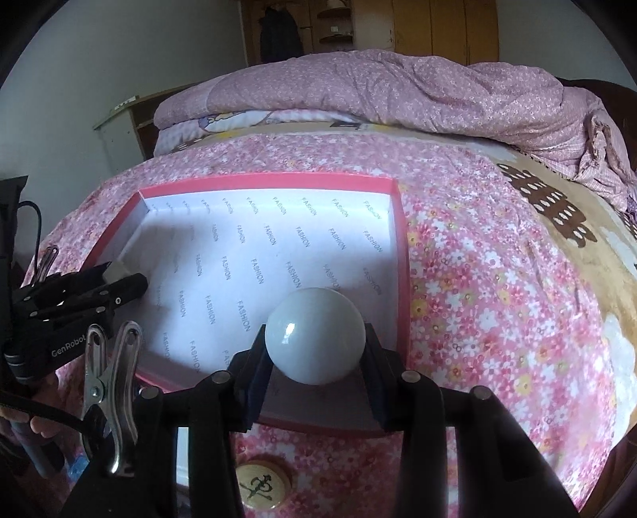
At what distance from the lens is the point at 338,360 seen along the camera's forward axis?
0.293ft

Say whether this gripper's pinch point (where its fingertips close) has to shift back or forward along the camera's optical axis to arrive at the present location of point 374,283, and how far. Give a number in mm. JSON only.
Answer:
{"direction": "forward", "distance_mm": 30}

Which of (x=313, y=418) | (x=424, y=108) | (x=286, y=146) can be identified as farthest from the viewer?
(x=424, y=108)

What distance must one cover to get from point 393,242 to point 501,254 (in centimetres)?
8.9

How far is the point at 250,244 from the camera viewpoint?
189 mm

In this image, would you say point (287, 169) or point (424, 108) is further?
point (424, 108)

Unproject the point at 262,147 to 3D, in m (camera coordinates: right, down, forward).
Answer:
(-0.099, -0.211, 0.382)

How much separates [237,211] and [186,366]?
0.144 meters

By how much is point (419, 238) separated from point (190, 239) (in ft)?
0.643

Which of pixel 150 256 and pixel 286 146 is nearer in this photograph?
pixel 150 256

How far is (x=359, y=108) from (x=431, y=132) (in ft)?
0.627

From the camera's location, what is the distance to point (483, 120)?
1.205 ft

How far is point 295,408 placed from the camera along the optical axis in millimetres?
117

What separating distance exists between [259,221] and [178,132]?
2.438ft

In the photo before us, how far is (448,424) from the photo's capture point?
6.1cm

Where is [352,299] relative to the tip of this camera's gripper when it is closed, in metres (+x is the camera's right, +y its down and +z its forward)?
(0.020, -0.017, 0.025)

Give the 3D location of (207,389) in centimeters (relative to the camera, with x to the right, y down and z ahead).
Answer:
(-3.6, 3.9, 6.7)

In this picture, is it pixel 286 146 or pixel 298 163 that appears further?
pixel 286 146

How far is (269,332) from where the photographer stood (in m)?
0.095

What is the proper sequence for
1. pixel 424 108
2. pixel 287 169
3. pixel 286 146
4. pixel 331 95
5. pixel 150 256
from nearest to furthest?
pixel 150 256 < pixel 287 169 < pixel 286 146 < pixel 424 108 < pixel 331 95

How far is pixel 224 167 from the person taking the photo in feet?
1.058

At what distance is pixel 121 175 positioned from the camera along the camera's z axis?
1.369 ft

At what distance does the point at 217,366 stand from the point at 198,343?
22 millimetres

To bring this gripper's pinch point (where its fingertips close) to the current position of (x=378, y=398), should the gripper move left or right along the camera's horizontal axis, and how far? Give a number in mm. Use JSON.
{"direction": "right", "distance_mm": 19}

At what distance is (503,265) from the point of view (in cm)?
14.3

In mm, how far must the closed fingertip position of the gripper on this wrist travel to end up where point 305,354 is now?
43

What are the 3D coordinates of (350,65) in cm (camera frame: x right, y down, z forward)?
(8.8, -57.5, 51.4)
